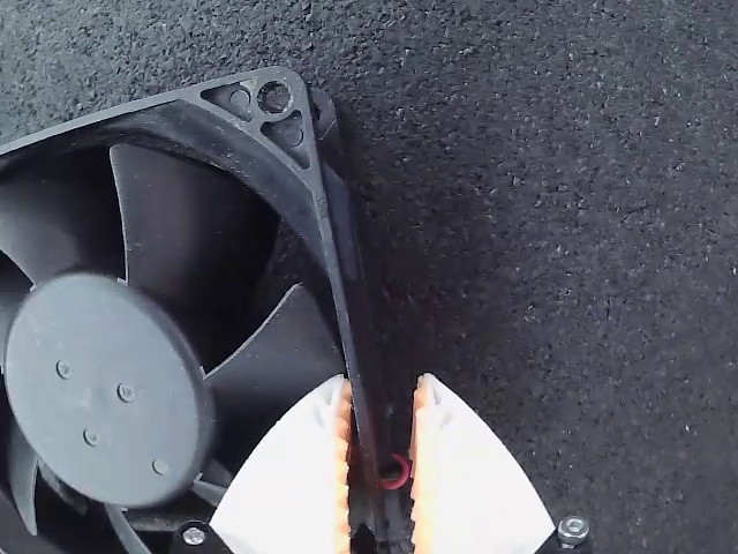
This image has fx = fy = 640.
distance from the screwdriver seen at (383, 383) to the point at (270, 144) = no screwdriver in this image
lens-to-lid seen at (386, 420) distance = no lid visible
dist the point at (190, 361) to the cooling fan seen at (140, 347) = 9 millimetres
